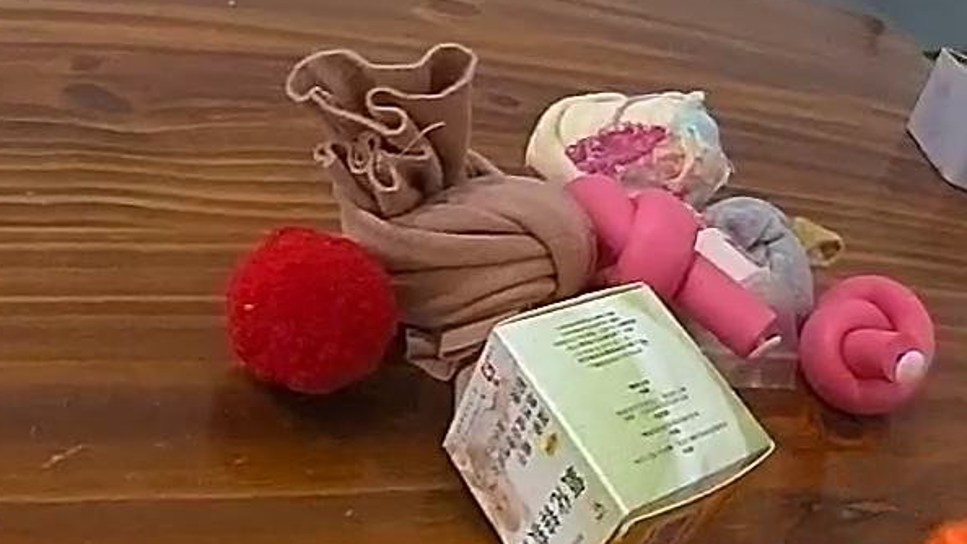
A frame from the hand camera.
On a mirror-reversed display of this view, which side of the red pompom would the knotted beige stocking show up on, left or right?
left
Which side of the knotted beige stocking, right or left in the camera view, faces away from the red pompom?
right
